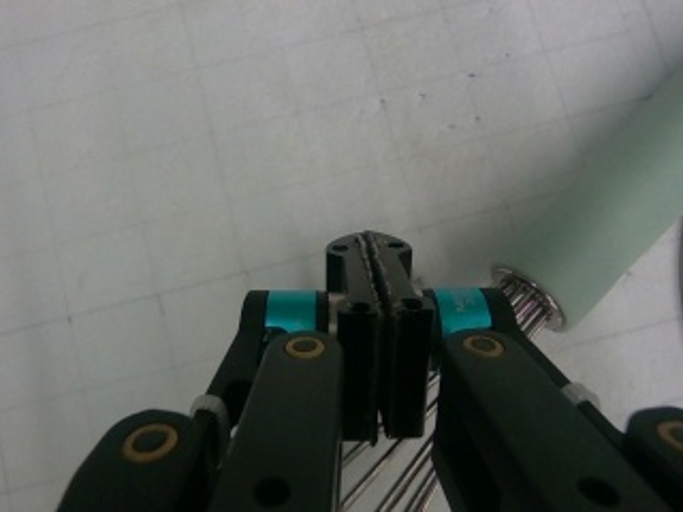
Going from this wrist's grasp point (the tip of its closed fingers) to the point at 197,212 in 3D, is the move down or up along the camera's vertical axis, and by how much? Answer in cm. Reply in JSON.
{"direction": "up", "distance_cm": 1.8}

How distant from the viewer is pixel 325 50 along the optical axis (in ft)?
0.41

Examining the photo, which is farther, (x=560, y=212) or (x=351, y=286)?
(x=560, y=212)

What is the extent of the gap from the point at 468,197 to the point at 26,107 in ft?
0.40

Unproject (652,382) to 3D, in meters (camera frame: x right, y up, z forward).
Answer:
(0.076, -0.031, 0.118)

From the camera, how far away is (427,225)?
0.12 metres

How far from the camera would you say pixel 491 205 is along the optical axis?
12.2 centimetres

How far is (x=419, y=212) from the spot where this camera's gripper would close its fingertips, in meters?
0.03

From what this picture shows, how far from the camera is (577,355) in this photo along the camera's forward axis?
0.12 m

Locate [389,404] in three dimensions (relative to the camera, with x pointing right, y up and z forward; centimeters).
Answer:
(0.8, -2.5, 7.7)

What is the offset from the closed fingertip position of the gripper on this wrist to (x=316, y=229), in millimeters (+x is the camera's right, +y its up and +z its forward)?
(-9, 13, 7)

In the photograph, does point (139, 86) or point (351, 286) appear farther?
point (139, 86)

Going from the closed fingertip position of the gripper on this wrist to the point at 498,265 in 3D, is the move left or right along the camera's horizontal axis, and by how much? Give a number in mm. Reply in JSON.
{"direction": "right", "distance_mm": 33}

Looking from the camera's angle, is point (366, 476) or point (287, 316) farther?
point (366, 476)

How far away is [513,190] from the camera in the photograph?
0.12 m

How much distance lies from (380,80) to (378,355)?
0.263 ft

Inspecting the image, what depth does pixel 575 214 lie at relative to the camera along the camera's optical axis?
108mm

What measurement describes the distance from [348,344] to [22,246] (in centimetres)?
9.7

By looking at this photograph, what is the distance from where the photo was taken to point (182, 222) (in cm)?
11.9

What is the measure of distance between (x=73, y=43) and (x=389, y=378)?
12.3cm

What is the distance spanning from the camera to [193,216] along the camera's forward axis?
11.9cm

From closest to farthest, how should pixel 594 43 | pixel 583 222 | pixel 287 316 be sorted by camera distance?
pixel 287 316 → pixel 583 222 → pixel 594 43

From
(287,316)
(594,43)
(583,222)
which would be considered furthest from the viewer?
(594,43)

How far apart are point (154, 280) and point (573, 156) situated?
11.3 centimetres

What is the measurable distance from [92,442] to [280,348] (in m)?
0.08

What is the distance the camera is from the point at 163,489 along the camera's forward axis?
0.05 meters

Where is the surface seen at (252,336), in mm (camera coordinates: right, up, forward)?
(-14, -13, 73)
